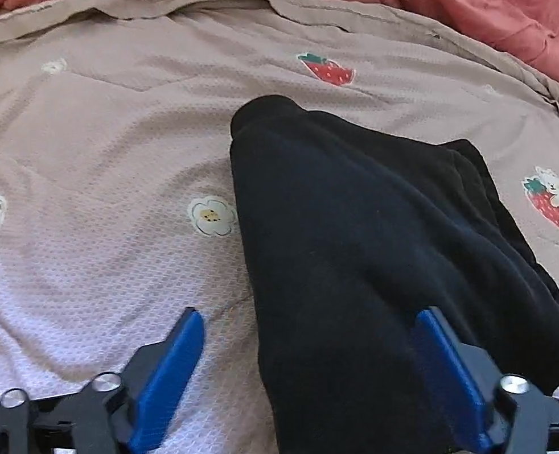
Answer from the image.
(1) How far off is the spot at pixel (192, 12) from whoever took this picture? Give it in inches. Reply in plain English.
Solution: The depth of the spot at pixel (192, 12) is 15.5 in.
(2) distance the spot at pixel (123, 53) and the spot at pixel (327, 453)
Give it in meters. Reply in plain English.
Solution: The direct distance between the spot at pixel (123, 53) and the spot at pixel (327, 453) works out to 0.405 m.
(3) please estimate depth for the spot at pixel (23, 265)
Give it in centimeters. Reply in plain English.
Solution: The depth of the spot at pixel (23, 265) is 19.4 cm.
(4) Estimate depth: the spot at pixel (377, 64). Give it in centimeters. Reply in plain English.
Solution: Seen from the camera, the spot at pixel (377, 64) lies at a depth of 39.1 cm.
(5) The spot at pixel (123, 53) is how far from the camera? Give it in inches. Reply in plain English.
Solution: The spot at pixel (123, 53) appears at a camera distance of 13.0 in.
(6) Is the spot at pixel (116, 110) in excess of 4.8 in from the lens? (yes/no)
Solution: yes
